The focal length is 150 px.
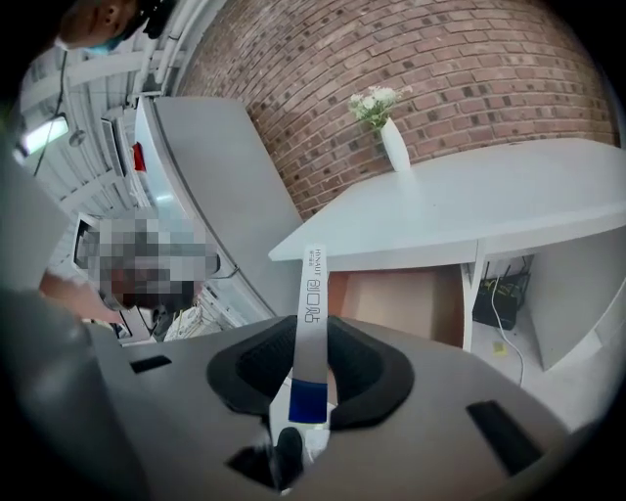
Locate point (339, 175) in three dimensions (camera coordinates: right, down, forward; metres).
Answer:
(0.126, -0.364, 0.689)

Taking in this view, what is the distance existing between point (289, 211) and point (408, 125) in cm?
69.4

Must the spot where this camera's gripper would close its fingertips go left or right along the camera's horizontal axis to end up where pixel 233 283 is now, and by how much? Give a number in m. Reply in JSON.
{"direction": "left", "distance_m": 0.296}

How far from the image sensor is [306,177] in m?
0.779

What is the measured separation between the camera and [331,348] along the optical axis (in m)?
0.095

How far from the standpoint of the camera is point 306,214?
3.044 feet

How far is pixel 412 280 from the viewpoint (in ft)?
1.039

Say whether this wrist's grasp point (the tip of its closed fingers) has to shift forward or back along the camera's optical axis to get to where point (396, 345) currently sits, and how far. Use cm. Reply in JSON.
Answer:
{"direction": "back", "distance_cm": 4.9}

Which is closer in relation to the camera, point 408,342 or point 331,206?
point 408,342

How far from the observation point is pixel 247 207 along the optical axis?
0.599 m

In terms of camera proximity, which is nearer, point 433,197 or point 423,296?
point 433,197

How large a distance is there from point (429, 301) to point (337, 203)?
13.98 inches

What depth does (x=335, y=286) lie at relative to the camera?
1.224ft

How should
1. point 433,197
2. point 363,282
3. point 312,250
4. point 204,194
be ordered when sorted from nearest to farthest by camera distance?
1. point 312,250
2. point 433,197
3. point 363,282
4. point 204,194

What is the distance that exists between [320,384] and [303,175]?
0.862m

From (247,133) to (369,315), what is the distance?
95.0 centimetres

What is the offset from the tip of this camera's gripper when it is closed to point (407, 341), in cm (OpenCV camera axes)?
(5.4, -0.7, -4.6)

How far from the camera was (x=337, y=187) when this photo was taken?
2.394ft

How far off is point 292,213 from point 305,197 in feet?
0.437

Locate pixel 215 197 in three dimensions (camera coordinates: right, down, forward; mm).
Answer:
(-375, -196, 486)

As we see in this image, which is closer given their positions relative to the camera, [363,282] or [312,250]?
[312,250]

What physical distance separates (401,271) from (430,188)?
21.0 centimetres

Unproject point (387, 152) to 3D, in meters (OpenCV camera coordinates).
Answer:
(0.279, -0.367, 0.472)

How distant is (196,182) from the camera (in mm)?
427

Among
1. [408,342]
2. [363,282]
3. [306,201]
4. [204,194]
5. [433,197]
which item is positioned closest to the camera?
[408,342]

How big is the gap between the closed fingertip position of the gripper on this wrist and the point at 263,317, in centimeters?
56.9

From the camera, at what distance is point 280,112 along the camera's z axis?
608 millimetres
